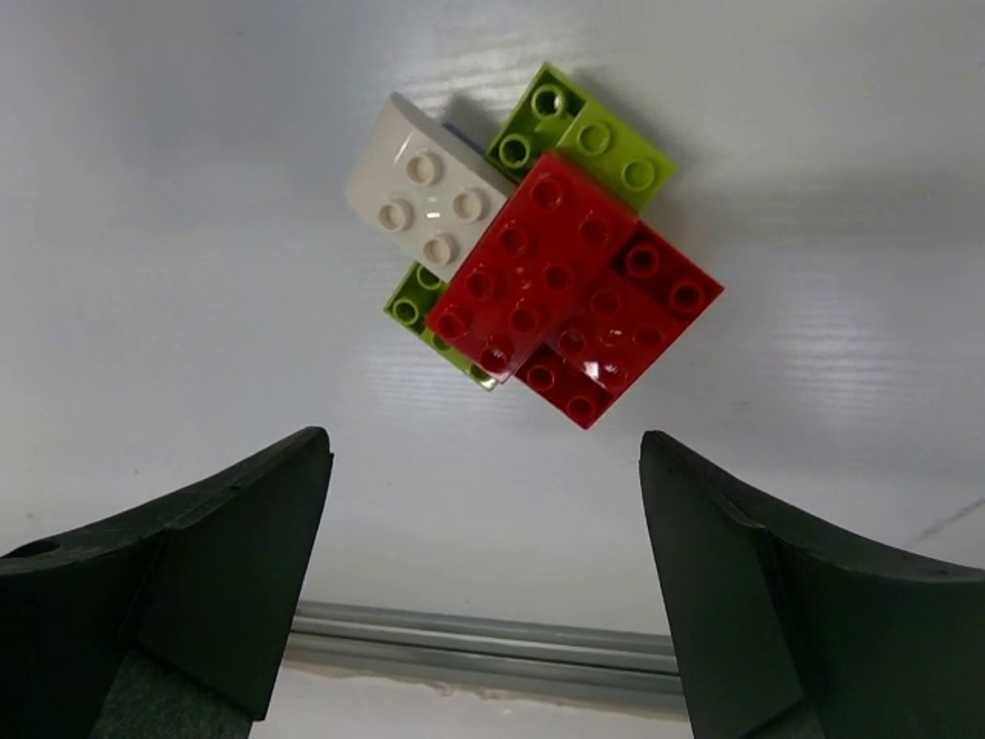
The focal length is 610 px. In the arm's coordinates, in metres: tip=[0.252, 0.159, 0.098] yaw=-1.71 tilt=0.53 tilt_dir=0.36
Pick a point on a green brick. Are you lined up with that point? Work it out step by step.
Green brick: pixel (419, 291)
Going straight down, the gripper lands at: (528, 369)
Offset right in the picture ≈ -0.043 m
Offset up in the picture ≈ 0.017 m
Picture right, in the arm's axes = (cos(yaw), sin(yaw)) = (cos(-1.71), sin(-1.71)) = (-0.139, -0.990)
Picture up, in the arm's axes = (-sin(yaw), cos(yaw)) = (0.990, -0.139)
Move = offset right × picture right + offset up × picture up = -0.043 × (-0.139, -0.990) + 0.017 × (0.990, -0.139) = (0.023, 0.040) m
Goal = tip + move = (0.252, 0.159) + (0.023, 0.040) = (0.275, 0.199) m
Length of the move = √(0.023² + 0.040²) = 0.046 m
Lined up (within 0.02 m)? 0.046 ≥ 0.02, so no
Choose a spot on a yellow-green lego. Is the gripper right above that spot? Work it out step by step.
Yellow-green lego: pixel (556, 114)
Going straight down, the gripper lands at: (528, 369)
Offset right in the picture ≈ 0.004 m
Offset up in the picture ≈ 0.073 m
Picture right, in the arm's axes = (cos(yaw), sin(yaw)) = (cos(-1.71), sin(-1.71)) = (-0.139, -0.990)
Picture up, in the arm's axes = (-sin(yaw), cos(yaw)) = (0.990, -0.139)
Move = offset right × picture right + offset up × picture up = 0.004 × (-0.139, -0.990) + 0.073 × (0.990, -0.139) = (0.072, -0.014) m
Goal = tip + move = (0.252, 0.159) + (0.072, -0.014) = (0.324, 0.145) m
Length of the move = √(0.072² + (-0.014)²) = 0.073 m
Lined up (within 0.02 m)? 0.073 ≥ 0.02, so no
